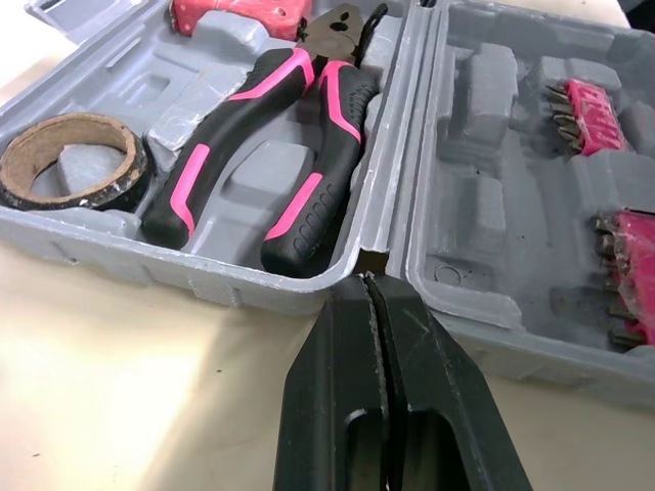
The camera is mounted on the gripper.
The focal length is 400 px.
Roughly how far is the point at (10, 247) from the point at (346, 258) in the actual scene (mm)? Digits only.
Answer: 108
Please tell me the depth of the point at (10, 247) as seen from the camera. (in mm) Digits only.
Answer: 126
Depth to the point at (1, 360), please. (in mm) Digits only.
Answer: 106
